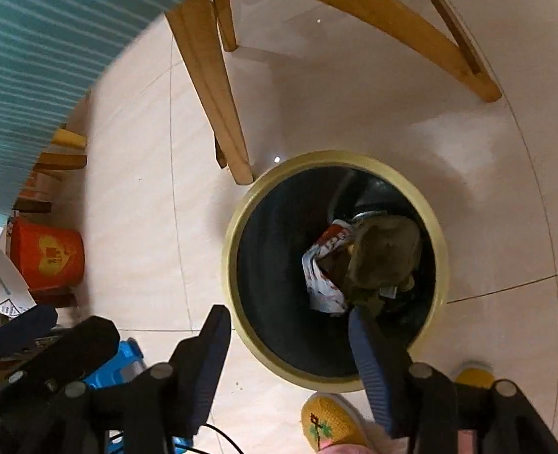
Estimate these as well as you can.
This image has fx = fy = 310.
depth reading for the white chocolate wrapper at pixel (320, 283) - 40.8 cm
lens-to-orange tub at pixel (48, 256) distance - 87.7 cm
the spot at (180, 73) observed depth - 78.3 cm
the spot at (138, 84) z-depth - 90.4 cm
distance from camera to the spot at (112, 79) - 103.5 cm
distance the orange tub at pixel (48, 256) to the white chocolate wrapper at pixel (320, 283) - 102.3 cm
larger camera distance the spot at (361, 391) or the spot at (149, 423) - the spot at (361, 391)
